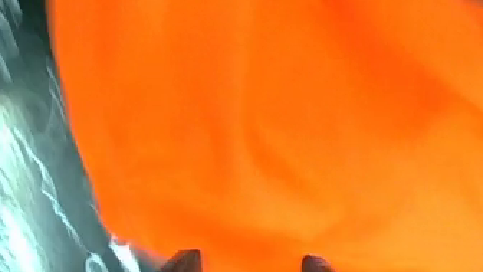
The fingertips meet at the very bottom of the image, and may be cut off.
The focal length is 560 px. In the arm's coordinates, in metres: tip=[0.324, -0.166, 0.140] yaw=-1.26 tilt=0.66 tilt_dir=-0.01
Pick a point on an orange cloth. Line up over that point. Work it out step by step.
Orange cloth: pixel (286, 92)
Where the gripper would land: (192, 177)
Error right in the image ≈ 0.044 m
Error up in the image ≈ 0.039 m
Image right, in the arm's axes = (cos(yaw), sin(yaw)) = (cos(-1.26), sin(-1.26)) = (0.306, -0.952)
Image up, in the arm's axes = (-sin(yaw), cos(yaw)) = (0.952, 0.306)
Move = error right × image right + error up × image up = 0.044 × (0.306, -0.952) + 0.039 × (0.952, 0.306) = (0.051, -0.030) m
Target = tip + move = (0.324, -0.166) + (0.051, -0.030) = (0.375, -0.196) m
Length of the move = √(0.051² + (-0.030)²) = 0.059 m
Lined up before moving (within 0.02 m)? 0.059 ≥ 0.02, so no
